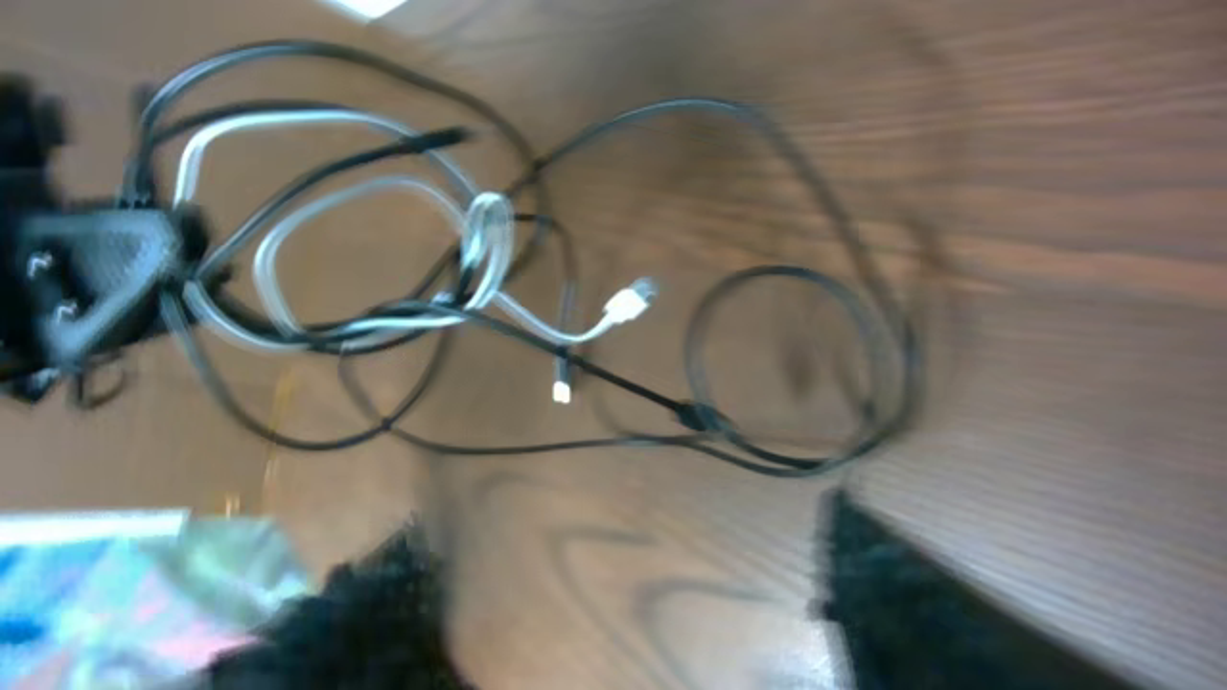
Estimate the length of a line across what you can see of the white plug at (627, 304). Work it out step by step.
True size ~ 4.1 cm
Edges: (611, 321), (652, 280)
Apparent size = sqrt((652 - 611)**2 + (321 - 280)**2) = 58 px
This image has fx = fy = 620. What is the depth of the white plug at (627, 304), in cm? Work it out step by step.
Distance from the camera = focal length * true size / apparent size = 620 * 4.1 / 58 = 43.8 cm
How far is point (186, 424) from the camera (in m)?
0.907
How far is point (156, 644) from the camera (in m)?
0.928
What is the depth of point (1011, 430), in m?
0.268
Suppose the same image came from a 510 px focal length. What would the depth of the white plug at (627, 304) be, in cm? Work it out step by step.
Distance from the camera = focal length * true size / apparent size = 510 * 4.1 / 58 = 36.1 cm
